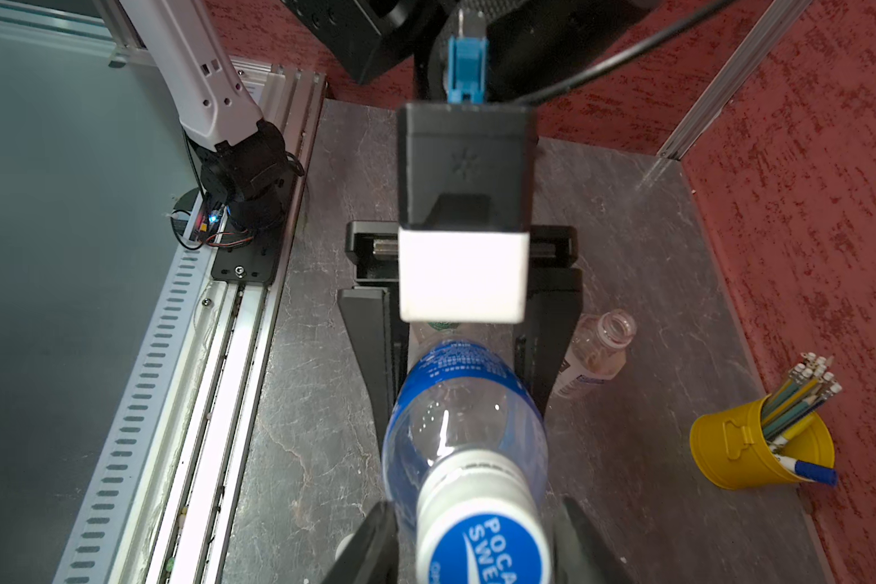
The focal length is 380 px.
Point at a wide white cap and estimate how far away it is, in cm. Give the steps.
Pixel: (483, 561)
Opposite edges: (416, 545), (548, 545)
Apparent span = 548 - 416 = 132 px
Actual span ≈ 2.7 cm
Depth = focal length × actual span / apparent span = 380 × 2.7 / 132 = 7.8 cm
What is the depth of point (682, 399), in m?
0.55
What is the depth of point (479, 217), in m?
0.08
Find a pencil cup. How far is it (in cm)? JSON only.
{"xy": [731, 453], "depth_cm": 45.5}
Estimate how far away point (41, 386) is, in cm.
39.3
